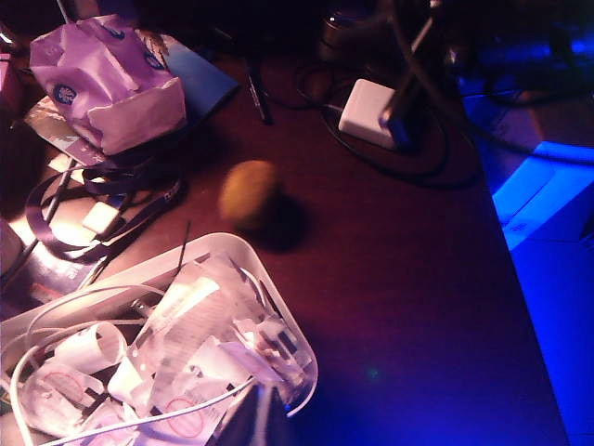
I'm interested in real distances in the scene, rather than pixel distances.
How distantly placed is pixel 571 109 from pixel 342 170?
1.119 ft

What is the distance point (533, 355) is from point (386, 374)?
15.6 centimetres

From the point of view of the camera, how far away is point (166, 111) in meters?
0.442

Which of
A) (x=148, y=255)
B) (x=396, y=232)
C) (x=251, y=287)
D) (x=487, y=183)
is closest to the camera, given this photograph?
(x=251, y=287)

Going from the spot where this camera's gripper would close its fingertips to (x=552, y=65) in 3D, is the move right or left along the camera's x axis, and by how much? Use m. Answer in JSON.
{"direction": "right", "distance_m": 0.134}

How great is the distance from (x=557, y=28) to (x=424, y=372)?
0.307 m

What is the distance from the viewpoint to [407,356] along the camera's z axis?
1.330 feet

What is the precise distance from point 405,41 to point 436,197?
300 millimetres

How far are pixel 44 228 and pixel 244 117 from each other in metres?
0.249

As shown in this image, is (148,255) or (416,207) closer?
(148,255)

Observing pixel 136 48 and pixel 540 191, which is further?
pixel 540 191

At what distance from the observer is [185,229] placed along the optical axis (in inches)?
17.06

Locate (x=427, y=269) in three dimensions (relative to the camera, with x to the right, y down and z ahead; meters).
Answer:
(0.132, 0.049, 0.455)

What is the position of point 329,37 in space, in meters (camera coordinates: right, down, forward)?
(0.033, -0.246, 0.558)

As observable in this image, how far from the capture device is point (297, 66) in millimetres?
583

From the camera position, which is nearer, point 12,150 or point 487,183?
point 12,150

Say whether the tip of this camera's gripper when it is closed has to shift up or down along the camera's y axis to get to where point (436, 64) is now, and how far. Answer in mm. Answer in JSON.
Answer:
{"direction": "up", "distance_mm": 128}

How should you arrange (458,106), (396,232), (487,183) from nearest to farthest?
(396,232) < (487,183) < (458,106)

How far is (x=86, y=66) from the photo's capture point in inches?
16.11

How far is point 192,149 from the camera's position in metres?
0.483

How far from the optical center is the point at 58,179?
43.7 cm

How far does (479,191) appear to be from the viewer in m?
0.520

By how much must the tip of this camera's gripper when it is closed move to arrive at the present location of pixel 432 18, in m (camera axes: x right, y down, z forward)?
(0.078, -0.150, 0.135)

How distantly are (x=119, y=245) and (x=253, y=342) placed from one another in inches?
7.81

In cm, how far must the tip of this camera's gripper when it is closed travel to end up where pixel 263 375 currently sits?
20.2

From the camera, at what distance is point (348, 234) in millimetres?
462

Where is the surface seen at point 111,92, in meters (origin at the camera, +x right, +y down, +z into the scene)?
(-0.182, -0.124, 0.399)
